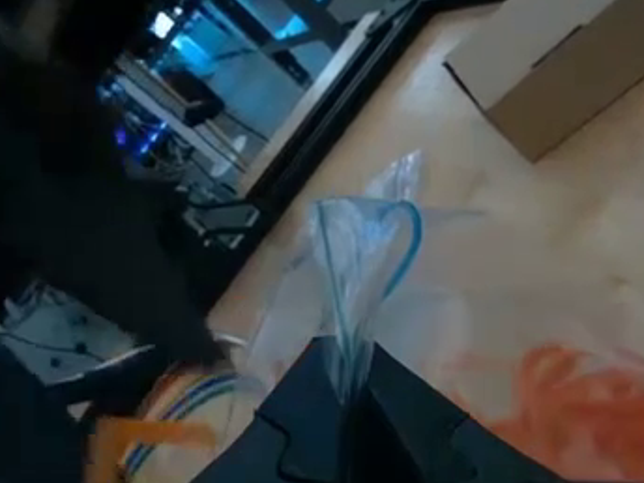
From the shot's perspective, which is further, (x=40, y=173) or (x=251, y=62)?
(x=251, y=62)

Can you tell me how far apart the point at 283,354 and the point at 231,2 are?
7.891ft

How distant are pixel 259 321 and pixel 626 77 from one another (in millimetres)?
329

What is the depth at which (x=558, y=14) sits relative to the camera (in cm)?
38.0

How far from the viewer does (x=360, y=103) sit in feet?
2.16

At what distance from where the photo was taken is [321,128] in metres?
0.66

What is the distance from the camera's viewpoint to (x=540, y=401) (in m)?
0.29

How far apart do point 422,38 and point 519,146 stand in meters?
0.30

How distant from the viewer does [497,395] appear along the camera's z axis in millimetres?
312

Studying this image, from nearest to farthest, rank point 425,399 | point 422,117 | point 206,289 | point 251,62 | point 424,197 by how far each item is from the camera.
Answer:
point 425,399 < point 424,197 < point 422,117 < point 206,289 < point 251,62

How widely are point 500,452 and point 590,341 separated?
25.2 centimetres

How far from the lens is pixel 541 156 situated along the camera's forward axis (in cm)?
39.7

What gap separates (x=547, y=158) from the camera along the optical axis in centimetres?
39.3

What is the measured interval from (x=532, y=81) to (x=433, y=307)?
0.482ft

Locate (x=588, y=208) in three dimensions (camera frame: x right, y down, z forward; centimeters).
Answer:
(14.6, -1.8, 34.4)

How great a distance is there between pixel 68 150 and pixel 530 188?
0.32 meters

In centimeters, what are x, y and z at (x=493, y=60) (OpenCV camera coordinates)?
(10.9, -11.6, 40.4)

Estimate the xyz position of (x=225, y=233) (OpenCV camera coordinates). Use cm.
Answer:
(-10.3, -0.9, 64.1)

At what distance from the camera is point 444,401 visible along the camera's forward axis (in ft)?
0.26

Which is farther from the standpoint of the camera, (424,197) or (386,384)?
(424,197)

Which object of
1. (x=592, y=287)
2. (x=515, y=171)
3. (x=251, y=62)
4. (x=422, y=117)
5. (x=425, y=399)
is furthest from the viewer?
(x=251, y=62)

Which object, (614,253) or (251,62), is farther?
(251,62)

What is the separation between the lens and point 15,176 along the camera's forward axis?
0.13 meters
